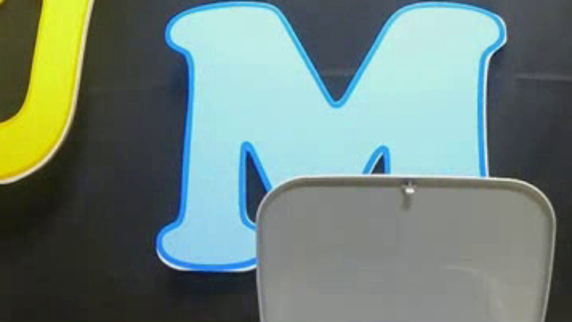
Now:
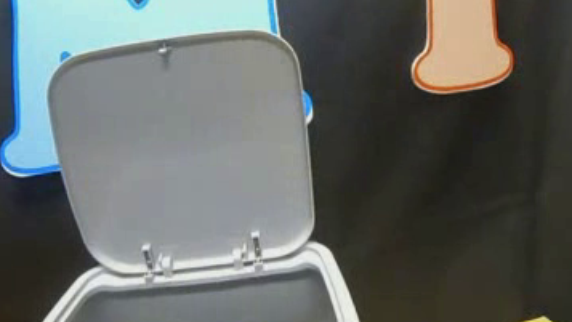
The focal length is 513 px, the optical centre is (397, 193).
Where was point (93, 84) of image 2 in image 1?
[320, 210]
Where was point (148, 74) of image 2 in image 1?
[384, 210]
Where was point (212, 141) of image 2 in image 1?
[442, 293]
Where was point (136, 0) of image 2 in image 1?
[334, 97]
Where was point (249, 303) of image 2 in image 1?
out of view
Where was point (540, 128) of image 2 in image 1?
out of view
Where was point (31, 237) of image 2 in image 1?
out of view
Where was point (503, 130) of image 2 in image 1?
out of view
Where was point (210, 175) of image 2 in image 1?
out of view
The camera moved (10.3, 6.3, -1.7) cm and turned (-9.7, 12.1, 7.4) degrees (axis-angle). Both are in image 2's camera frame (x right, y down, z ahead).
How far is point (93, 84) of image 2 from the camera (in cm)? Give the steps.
In image 1: (320, 210)
Lens distortion: too large to triangulate
Depth by eye ≈ 32.7 cm
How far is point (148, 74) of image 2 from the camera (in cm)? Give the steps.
In image 1: (384, 210)
Lens distortion: too large to triangulate
Depth by eye ≈ 33.7 cm
